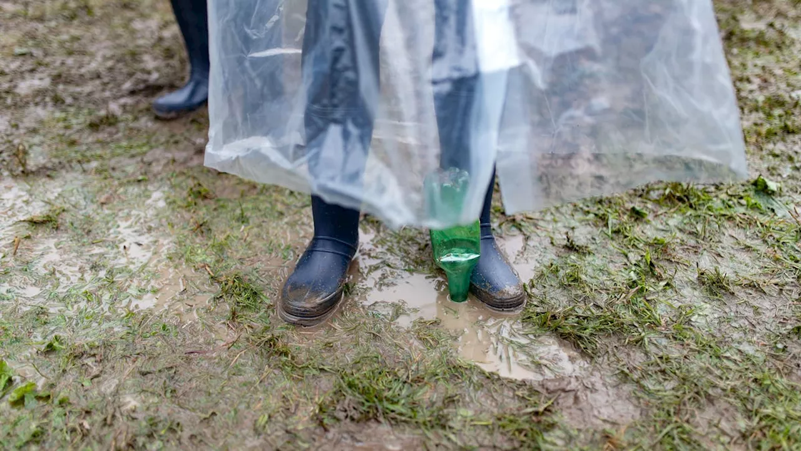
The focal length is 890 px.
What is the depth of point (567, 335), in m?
1.328
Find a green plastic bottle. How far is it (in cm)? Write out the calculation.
Pixel: (457, 237)
Edges: (445, 171), (461, 302)
Apparent size = sqrt((461 - 445)^2 + (302 - 171)^2) = 132 px
Actual size ≈ 19.5 cm
Distance = focal length * actual size / apparent size = 890 * 19.5 / 132 = 131.5 cm
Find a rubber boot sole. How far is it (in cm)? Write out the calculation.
Pixel: (311, 319)
Edges: (281, 319), (341, 302)
Apparent size = sqrt((341 - 281)^2 + (319 - 302)^2) = 62 px
Actual size ≈ 9.5 cm
Distance = focal length * actual size / apparent size = 890 * 9.5 / 62 = 136.4 cm
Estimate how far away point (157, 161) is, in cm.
178.5
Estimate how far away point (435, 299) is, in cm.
141.2
